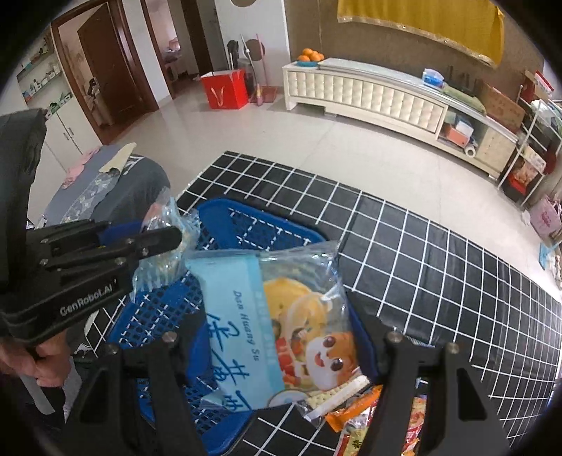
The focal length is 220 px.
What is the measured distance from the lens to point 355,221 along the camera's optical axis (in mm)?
369

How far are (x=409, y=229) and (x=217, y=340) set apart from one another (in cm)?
37.8

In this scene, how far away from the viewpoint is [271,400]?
8.0 cm

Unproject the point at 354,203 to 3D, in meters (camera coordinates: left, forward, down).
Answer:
(-0.138, 0.390, -0.066)

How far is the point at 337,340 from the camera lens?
0.09 m

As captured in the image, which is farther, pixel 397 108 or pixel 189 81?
pixel 189 81

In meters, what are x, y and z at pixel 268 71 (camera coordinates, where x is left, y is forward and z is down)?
(0.125, 1.544, -1.557)

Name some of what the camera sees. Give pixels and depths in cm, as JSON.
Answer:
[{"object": "larger blue snack bag", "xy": [266, 316], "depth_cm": 9.2}]

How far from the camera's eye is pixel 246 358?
8.5 cm

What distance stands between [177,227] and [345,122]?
1539 mm

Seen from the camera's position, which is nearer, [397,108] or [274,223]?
[274,223]

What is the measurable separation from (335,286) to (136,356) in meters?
0.10

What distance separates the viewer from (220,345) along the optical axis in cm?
8.6

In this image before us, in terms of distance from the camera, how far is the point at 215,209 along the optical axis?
0.845 feet

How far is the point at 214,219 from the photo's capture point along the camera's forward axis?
0.870 feet

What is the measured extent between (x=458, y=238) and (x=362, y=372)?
0.41 m

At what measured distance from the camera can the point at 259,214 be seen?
9.30 inches

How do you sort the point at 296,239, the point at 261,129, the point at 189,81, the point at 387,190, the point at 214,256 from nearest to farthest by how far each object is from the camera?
1. the point at 214,256
2. the point at 296,239
3. the point at 387,190
4. the point at 261,129
5. the point at 189,81
